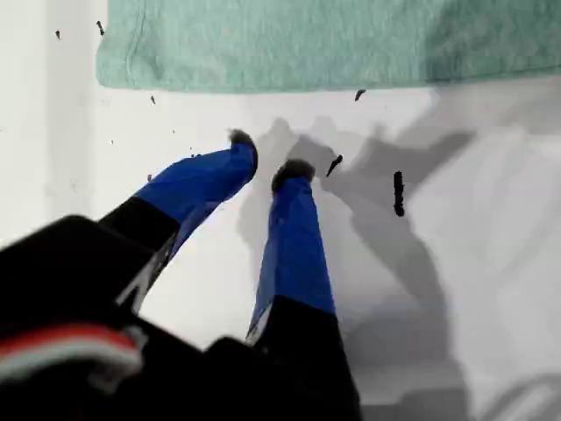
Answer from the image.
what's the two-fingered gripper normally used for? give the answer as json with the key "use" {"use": "gripping and picking things up"}
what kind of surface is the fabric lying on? a plain white surface
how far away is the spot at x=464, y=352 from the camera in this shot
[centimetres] 17.3
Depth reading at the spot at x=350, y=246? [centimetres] 18.5
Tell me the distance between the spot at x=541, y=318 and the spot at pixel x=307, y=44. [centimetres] 13.5
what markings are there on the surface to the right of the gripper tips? short black marks
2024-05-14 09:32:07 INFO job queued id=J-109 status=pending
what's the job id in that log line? J-109
